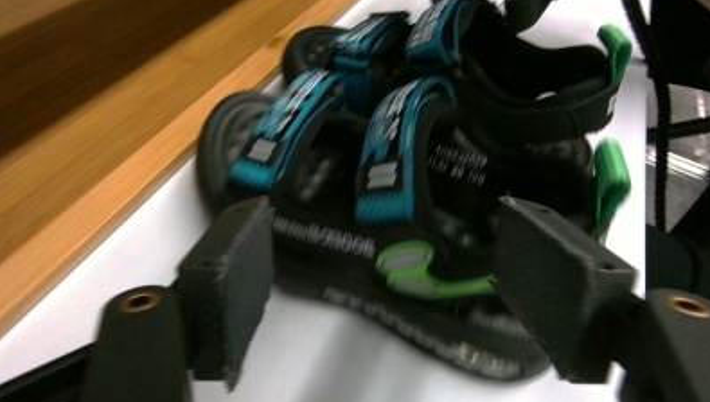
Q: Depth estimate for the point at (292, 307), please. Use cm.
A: 17.9 centimeters
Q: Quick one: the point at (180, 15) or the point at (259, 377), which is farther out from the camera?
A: the point at (180, 15)
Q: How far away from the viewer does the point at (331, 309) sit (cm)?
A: 18.1 centimeters
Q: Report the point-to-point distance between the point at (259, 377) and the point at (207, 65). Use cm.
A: 20.1 centimeters
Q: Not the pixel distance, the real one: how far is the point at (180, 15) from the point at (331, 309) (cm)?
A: 25.1 centimeters
